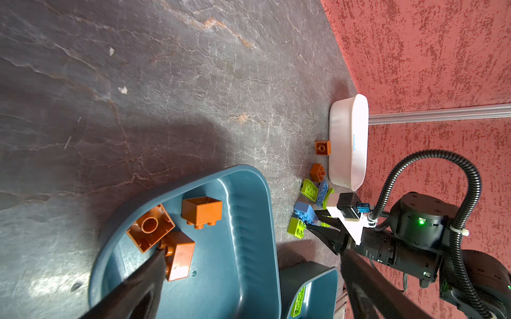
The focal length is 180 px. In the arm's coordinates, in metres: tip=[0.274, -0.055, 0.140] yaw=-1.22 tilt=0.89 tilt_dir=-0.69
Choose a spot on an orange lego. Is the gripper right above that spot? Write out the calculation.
Orange lego: at (155, 224)
Spot straight below the gripper: (168, 212)
Error right in the image ≈ -0.010 m
Error up in the image ≈ -0.008 m
Image right, in the arm's axes = (cos(yaw), sin(yaw)) = (cos(-1.22), sin(-1.22)) = (0.344, -0.939)
Image up, in the arm's axes = (-sin(yaw), cos(yaw)) = (0.939, 0.344)
Move = error right × image right + error up × image up = -0.010 × (0.344, -0.939) + (-0.008) × (0.939, 0.344) = (-0.011, 0.007) m
New position = tip + move = (0.274, -0.055) + (-0.011, 0.007) = (0.263, -0.048) m
Length of the move = √((-0.011)² + 0.007²) = 0.013 m
Lined up (within 0.02 m)? 0.013 < 0.02, so yes
